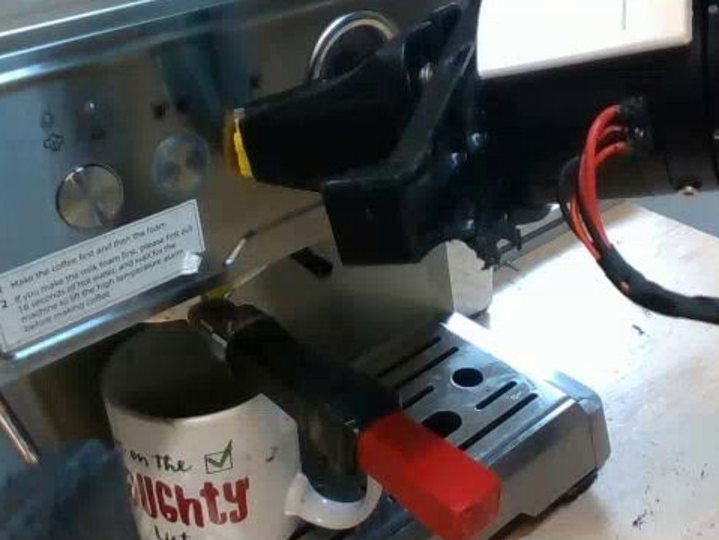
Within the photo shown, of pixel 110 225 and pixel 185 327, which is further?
pixel 185 327

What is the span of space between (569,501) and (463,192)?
12.58 inches

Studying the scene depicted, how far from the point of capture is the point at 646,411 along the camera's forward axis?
58.2 cm

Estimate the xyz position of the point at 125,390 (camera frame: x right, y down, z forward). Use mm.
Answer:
(-99, 52, 394)

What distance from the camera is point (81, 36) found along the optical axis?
25.1 cm

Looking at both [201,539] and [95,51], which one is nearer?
[95,51]

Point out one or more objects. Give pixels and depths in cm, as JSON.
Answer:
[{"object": "white mug", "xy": [206, 495], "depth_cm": 39.1}, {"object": "espresso machine", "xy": [72, 92], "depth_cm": 25.4}, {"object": "panel", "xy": [125, 137], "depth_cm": 26.8}, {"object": "wooden table", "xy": [673, 408], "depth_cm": 58.4}]

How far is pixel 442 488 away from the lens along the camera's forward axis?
0.272 m

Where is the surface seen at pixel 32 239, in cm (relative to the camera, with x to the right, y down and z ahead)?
(-9.0, -0.8, 25.9)

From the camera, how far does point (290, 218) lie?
323 millimetres

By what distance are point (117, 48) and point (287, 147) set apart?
0.057m

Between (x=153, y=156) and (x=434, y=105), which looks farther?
(x=153, y=156)

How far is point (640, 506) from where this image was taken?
51.3 centimetres

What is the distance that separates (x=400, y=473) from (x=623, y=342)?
409 millimetres

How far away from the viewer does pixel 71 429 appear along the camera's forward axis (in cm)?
43.0

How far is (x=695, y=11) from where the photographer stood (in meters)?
0.240

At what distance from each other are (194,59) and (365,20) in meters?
0.068

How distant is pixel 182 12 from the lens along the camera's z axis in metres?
0.269
